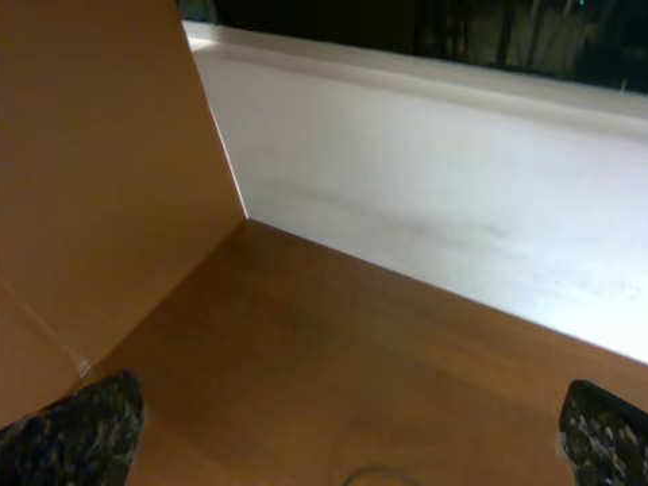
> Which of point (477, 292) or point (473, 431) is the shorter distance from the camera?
point (473, 431)
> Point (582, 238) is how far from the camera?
568 mm
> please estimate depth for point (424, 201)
683 mm
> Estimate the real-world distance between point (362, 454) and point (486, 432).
178 mm
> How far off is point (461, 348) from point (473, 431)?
134 mm
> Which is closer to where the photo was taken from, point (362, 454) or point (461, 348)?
point (362, 454)
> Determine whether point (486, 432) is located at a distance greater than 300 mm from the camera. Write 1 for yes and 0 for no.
1
